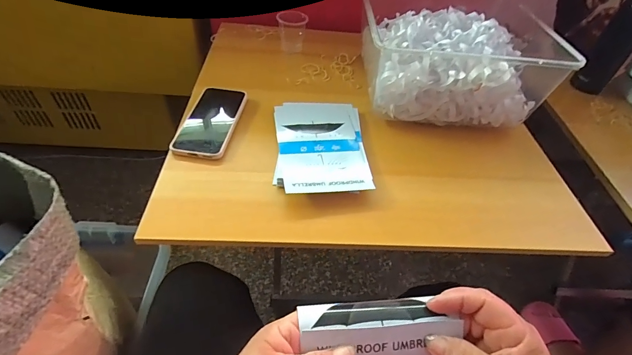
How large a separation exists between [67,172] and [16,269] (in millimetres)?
1060

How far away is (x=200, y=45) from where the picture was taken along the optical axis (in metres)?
0.89

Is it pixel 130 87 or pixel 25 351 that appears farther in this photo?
pixel 130 87

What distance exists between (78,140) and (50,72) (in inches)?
15.63

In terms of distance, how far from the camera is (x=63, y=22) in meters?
0.86

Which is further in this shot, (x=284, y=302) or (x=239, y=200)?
(x=284, y=302)

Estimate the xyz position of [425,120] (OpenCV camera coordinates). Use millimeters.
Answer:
(187, -97, 574)

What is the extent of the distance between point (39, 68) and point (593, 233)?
4.183ft

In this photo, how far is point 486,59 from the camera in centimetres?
48.9

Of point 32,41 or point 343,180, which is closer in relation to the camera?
point 343,180

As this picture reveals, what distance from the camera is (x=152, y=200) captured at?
419mm

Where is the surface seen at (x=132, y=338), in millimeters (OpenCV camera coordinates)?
(-298, 261, 545)

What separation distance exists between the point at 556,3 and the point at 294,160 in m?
0.76

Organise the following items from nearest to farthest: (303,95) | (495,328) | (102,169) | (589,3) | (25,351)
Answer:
(495,328) → (25,351) → (303,95) → (589,3) → (102,169)

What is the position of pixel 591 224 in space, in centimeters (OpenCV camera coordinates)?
(37.9, 6.4, 46.3)

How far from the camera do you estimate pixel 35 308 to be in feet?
0.88

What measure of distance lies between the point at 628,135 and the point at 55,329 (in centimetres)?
102.9

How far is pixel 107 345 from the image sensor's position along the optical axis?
40.9 centimetres

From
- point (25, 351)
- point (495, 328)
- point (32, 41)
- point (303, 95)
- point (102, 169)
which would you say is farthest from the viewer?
point (102, 169)

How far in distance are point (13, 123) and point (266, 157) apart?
1.21 m

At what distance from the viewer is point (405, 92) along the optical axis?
52.4 cm

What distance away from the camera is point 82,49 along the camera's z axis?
901 millimetres

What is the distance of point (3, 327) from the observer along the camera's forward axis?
0.25 metres
